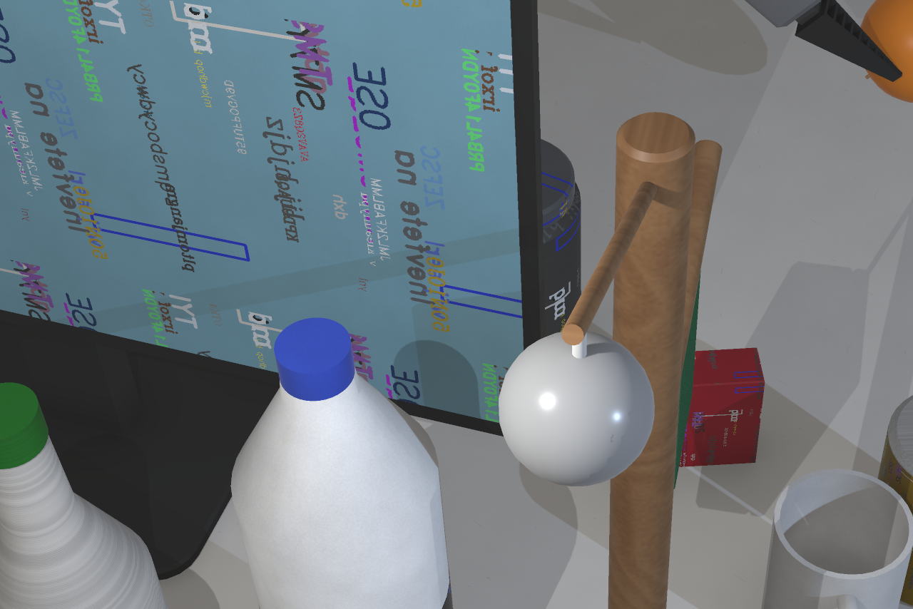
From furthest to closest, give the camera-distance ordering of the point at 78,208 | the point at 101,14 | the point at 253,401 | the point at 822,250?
the point at 822,250 > the point at 253,401 > the point at 78,208 > the point at 101,14

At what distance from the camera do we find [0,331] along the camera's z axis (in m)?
1.068

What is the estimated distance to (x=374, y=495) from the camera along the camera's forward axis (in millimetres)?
644

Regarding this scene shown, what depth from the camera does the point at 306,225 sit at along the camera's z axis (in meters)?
0.791

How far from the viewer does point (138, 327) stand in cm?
89.7

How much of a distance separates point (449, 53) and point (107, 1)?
16.6 centimetres

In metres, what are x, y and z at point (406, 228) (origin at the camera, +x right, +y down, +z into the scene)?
(-0.024, -0.036, 0.768)

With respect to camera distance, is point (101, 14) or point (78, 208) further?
point (78, 208)

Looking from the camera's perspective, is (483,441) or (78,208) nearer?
(78,208)

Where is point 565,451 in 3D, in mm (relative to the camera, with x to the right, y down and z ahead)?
(27, 36, 393)

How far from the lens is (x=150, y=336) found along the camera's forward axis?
899mm

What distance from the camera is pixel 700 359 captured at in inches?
36.56

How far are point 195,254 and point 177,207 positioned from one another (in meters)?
0.032

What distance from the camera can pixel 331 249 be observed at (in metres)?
0.797

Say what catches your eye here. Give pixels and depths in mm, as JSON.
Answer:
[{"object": "bottle", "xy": [339, 488], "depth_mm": 638}]

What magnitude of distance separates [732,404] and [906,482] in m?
0.129

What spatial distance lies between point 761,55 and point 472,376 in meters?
0.535

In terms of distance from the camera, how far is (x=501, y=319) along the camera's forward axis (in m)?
0.790
